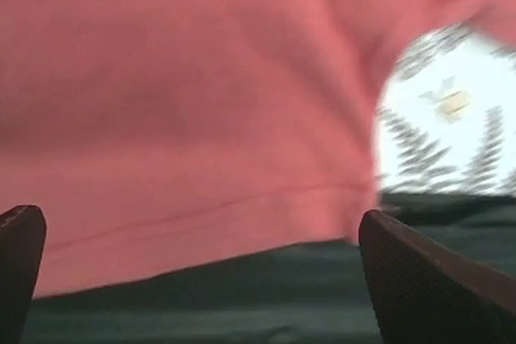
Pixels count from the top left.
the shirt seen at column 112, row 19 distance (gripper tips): 6.7 cm.
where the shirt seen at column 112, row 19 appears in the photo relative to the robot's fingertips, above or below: Above.
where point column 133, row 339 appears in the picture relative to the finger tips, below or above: Below.
